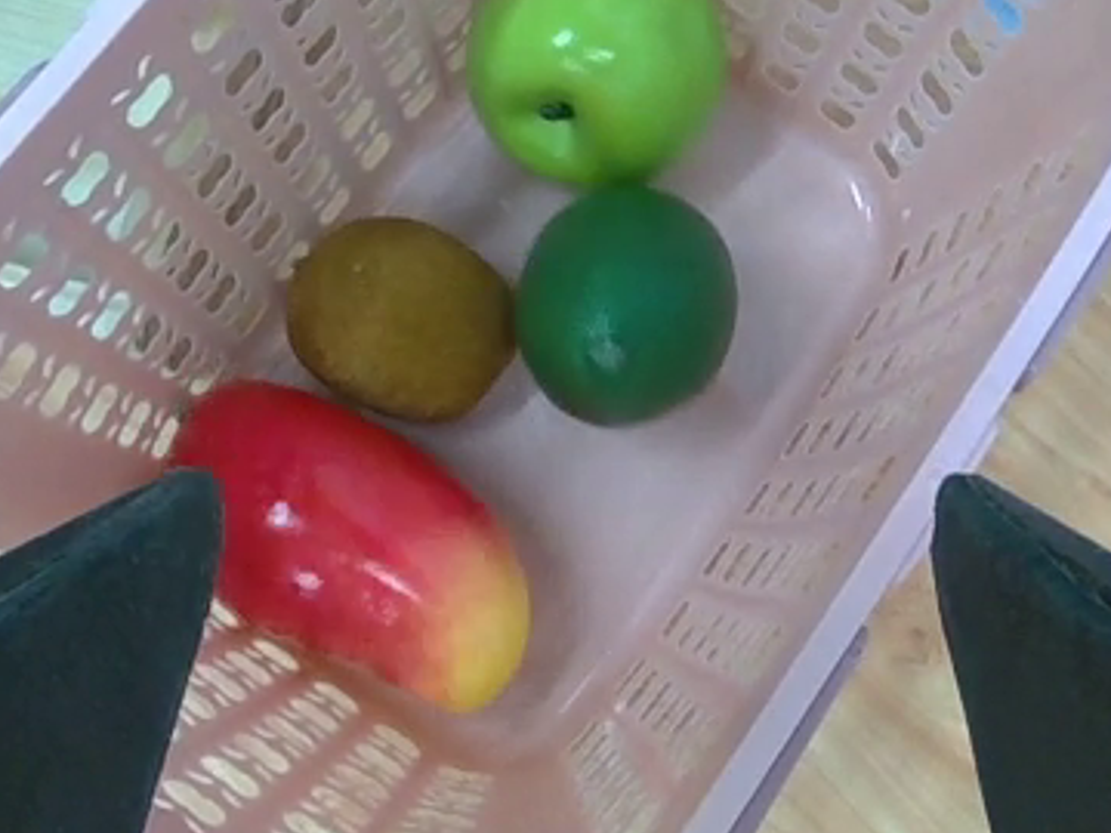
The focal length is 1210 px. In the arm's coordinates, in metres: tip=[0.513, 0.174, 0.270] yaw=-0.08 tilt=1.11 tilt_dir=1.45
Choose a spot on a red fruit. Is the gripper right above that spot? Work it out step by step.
Red fruit: at (362, 553)
Spot straight below the gripper: (544, 586)
Gap right in the image ≈ -0.052 m
Gap up in the image ≈ 0.007 m
Image right, in the arm's axes = (cos(yaw), sin(yaw)) = (cos(-0.08), sin(-0.08)) = (0.997, -0.080)
Image up, in the arm's axes = (-sin(yaw), cos(yaw)) = (0.080, 0.997)
Move = gap right × image right + gap up × image up = -0.052 × (0.997, -0.080) + 0.007 × (0.080, 0.997) = (-0.051, 0.011) m
New position = tip + move = (0.513, 0.174) + (-0.051, 0.011) = (0.462, 0.185) m
Distance to move = √((-0.051)² + 0.011²) = 0.052 m
Lined up (within 0.02 m)? 0.052 ≥ 0.02, so no
